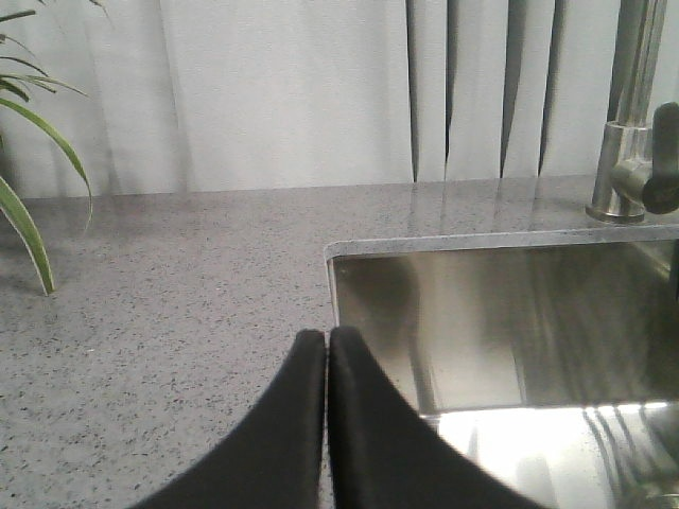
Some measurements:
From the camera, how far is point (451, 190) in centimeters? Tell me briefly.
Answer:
Roughly 64.1cm from the viewpoint.
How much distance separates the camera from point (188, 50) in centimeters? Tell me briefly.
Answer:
Somewhere near 59.7cm.
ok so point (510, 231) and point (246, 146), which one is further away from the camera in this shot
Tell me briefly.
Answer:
Probably point (246, 146).
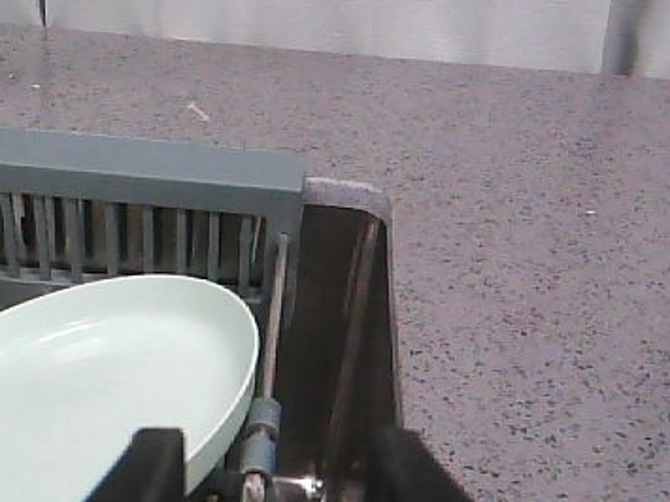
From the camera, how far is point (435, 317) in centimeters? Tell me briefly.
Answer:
Roughly 38.2cm from the viewpoint.
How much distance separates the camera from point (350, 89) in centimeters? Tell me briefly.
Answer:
Somewhere near 58.2cm.
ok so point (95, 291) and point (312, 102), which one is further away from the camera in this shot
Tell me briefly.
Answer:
Probably point (312, 102).
